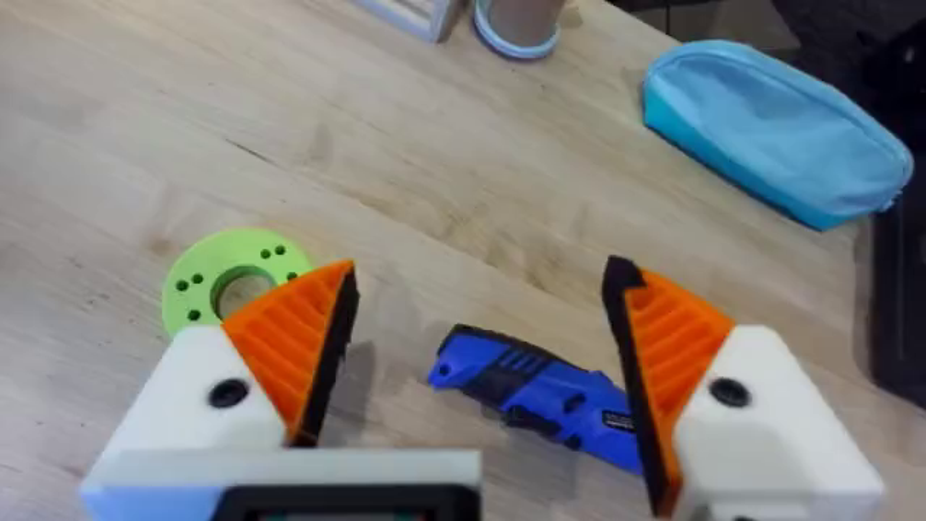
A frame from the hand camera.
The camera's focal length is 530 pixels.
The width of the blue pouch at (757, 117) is 4 in.
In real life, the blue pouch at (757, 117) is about 9 in long.
